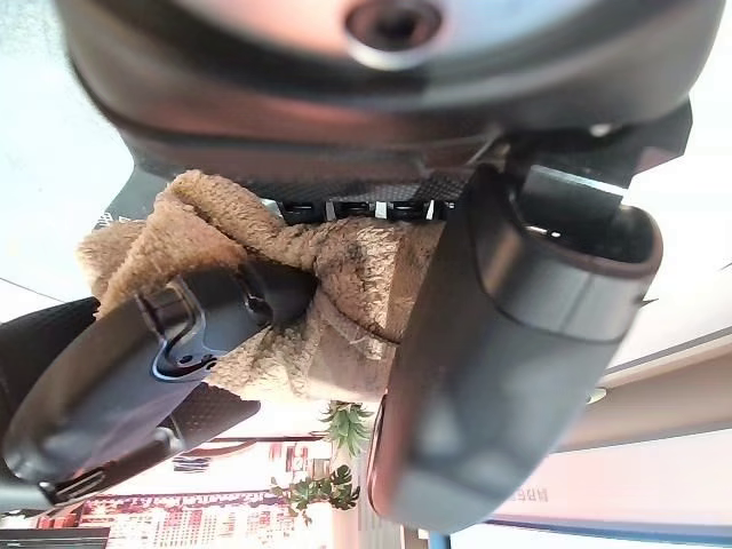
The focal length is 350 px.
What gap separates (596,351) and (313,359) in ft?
0.244

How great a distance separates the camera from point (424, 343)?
7.6cm

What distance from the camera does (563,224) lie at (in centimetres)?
6.0

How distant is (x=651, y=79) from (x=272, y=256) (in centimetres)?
9.7

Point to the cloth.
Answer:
[359,272]

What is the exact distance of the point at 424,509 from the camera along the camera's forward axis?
96 mm

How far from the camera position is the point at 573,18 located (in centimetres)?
4.4

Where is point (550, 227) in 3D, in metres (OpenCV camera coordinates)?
(0.029, -0.011, 0.060)

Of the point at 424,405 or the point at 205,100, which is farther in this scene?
the point at 424,405

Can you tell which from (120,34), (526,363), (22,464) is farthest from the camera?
(22,464)

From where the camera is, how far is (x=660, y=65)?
0.050 metres

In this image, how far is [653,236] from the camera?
0.062 metres

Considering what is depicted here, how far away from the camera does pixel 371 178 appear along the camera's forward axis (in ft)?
0.238

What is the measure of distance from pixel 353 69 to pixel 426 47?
11 millimetres

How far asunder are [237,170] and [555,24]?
0.057 m

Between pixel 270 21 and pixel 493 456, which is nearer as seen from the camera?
pixel 270 21

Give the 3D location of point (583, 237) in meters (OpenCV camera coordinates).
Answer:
(0.035, -0.009, 0.060)

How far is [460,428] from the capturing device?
77mm
